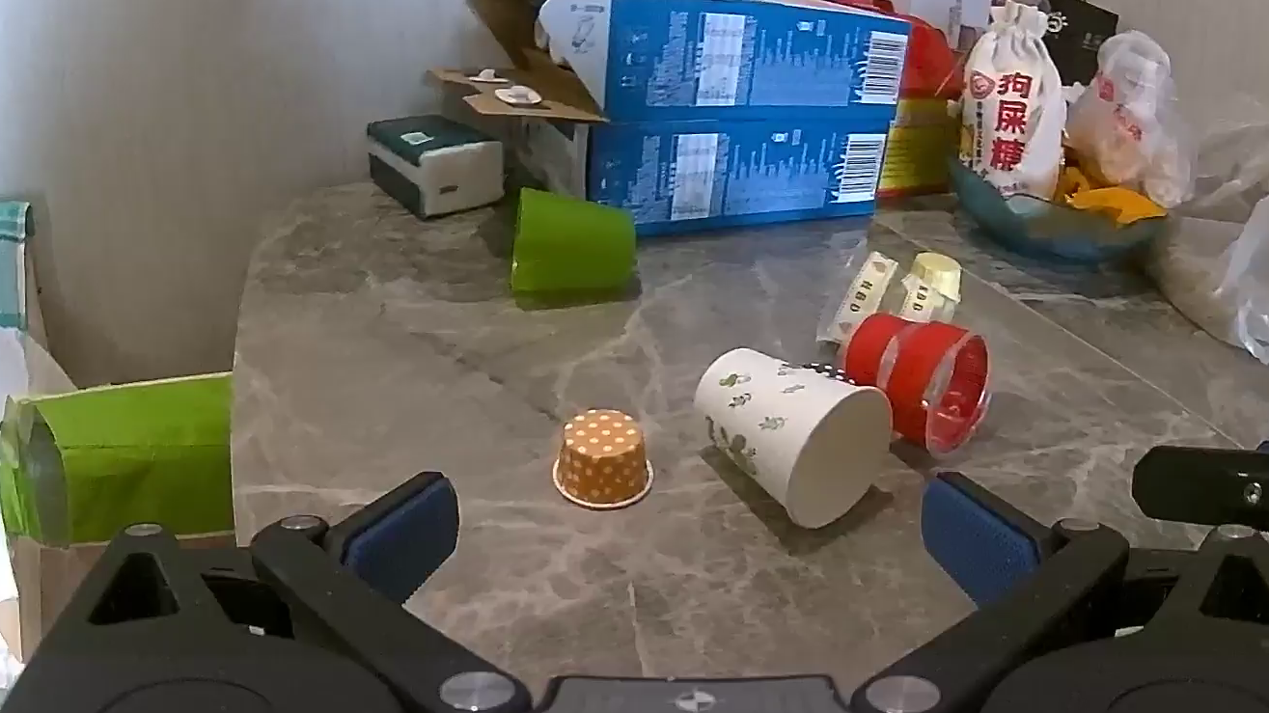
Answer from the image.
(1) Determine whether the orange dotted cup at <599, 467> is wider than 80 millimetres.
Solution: no
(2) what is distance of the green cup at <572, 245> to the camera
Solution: about 483 millimetres
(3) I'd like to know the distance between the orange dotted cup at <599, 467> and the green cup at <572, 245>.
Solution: about 201 millimetres
